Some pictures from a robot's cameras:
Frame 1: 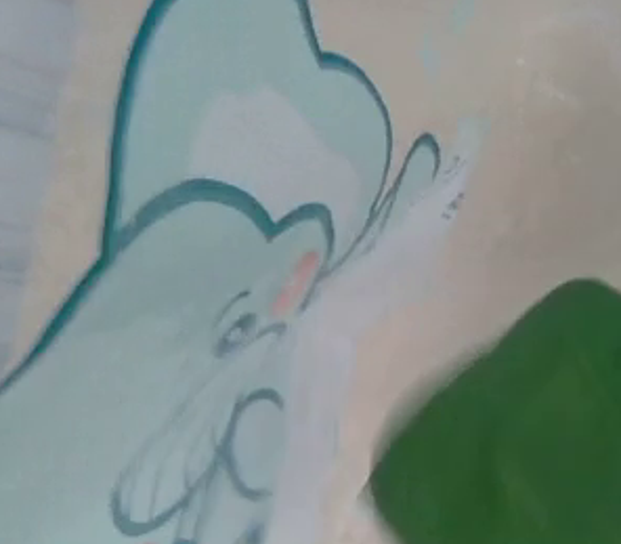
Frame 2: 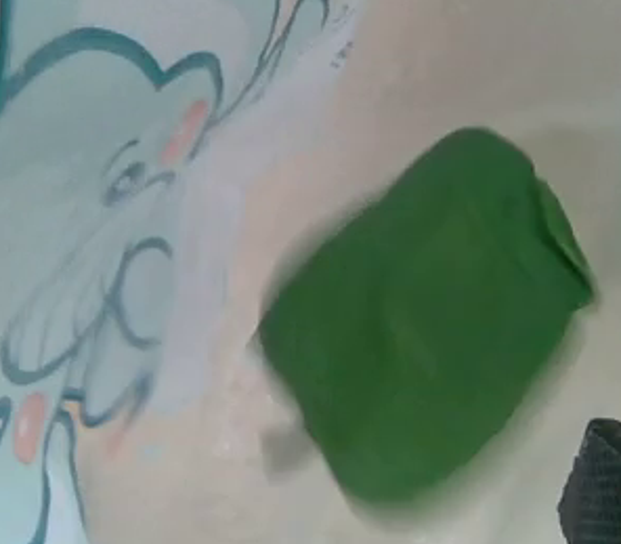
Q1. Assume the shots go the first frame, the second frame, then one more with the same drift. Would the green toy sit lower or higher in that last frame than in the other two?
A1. higher

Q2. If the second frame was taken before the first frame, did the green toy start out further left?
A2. yes

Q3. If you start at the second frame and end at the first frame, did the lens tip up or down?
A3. up

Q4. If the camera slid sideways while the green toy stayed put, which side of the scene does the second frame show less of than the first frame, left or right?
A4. left

